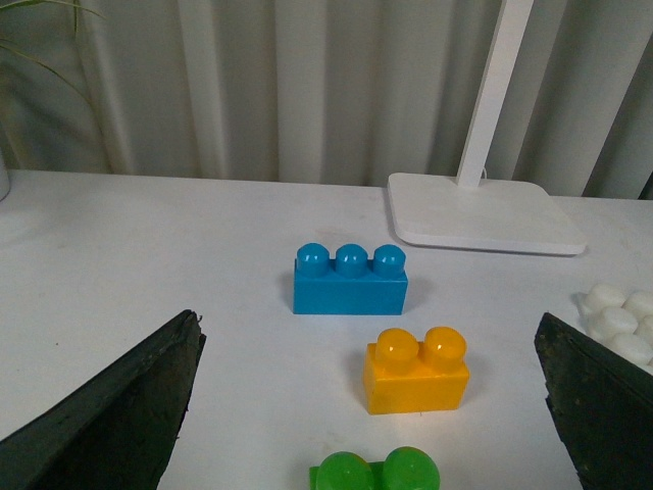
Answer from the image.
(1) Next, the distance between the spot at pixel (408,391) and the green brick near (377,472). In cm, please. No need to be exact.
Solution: 7
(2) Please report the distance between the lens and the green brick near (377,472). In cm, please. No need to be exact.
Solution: 20
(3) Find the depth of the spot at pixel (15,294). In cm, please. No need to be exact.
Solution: 36
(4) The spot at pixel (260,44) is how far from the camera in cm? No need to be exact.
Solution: 56
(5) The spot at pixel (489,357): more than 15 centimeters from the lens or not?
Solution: Yep.
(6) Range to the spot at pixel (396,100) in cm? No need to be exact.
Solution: 58
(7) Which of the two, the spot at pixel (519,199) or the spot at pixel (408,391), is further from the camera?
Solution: spot at pixel (519,199)
